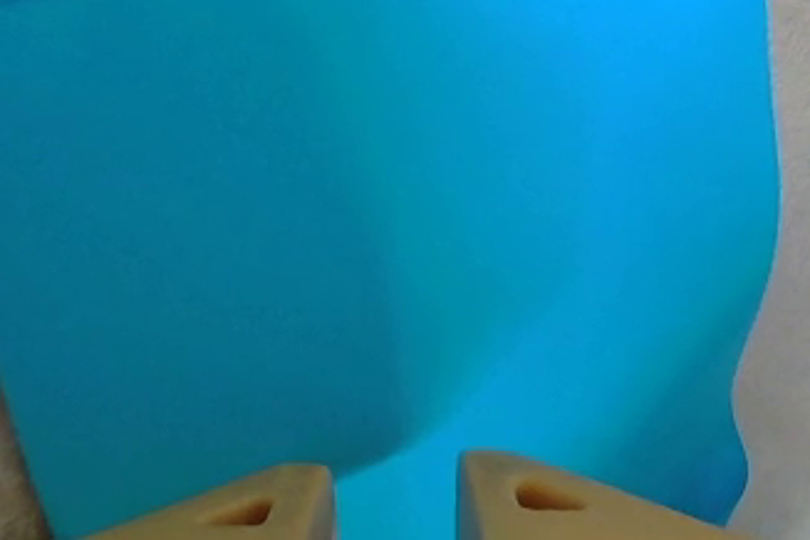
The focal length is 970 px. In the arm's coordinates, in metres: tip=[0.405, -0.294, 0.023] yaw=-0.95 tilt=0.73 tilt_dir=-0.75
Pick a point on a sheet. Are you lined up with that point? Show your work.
Sheet: at (362, 125)
Spot straight below the gripper: (356, 473)
Error right in the image ≈ 0.000 m
Error up in the image ≈ 0.037 m
Image right, in the arm's axes = (cos(yaw), sin(yaw)) = (cos(-0.95), sin(-0.95)) = (0.582, -0.813)
Image up, in the arm's axes = (-sin(yaw), cos(yaw)) = (0.813, 0.582)
Move = error right × image right + error up × image up = 0.000 × (0.582, -0.813) + 0.037 × (0.813, 0.582) = (0.030, 0.022) m
New position = tip + move = (0.405, -0.294) + (0.030, 0.022) = (0.435, -0.272) m
Length of the move = √(0.030² + 0.022²) = 0.037 m
Lined up (within 0.02 m)? 0.037 ≥ 0.02, so no
